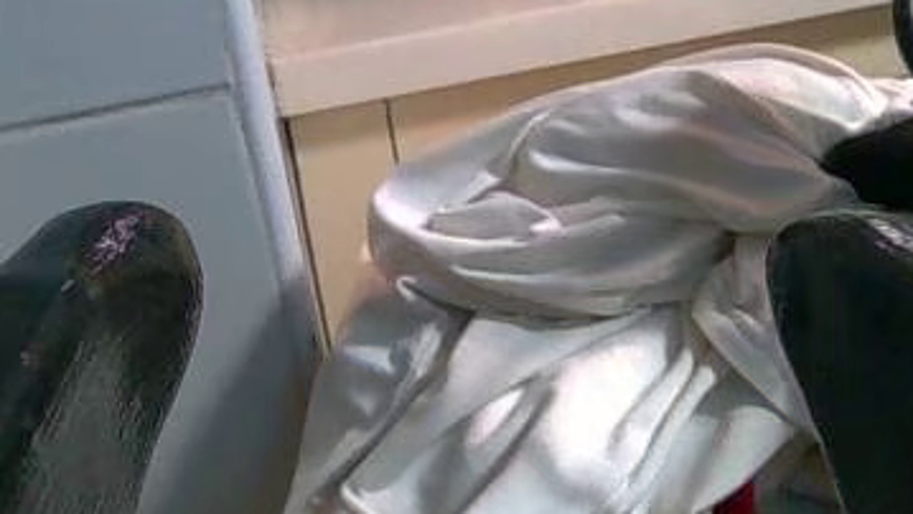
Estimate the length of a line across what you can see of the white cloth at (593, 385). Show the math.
Physical span ≈ 13.8 cm
Edges: (357, 308), (780, 446)
Span in pixels = sqrt((780 - 357)^2 + (446 - 308)^2) = 445 px
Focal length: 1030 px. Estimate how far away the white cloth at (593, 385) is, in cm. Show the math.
Distance from the camera = focal length * physical span / span in pixels = 1030 * 13.8 / 445 = 31.9 cm
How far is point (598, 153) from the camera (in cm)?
33.2
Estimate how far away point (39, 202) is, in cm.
35.8
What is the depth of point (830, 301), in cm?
9.2
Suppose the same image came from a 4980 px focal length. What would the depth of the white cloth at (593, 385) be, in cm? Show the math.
Distance from the camera = focal length * physical span / span in pixels = 4980 * 13.8 / 445 = 154.4 cm
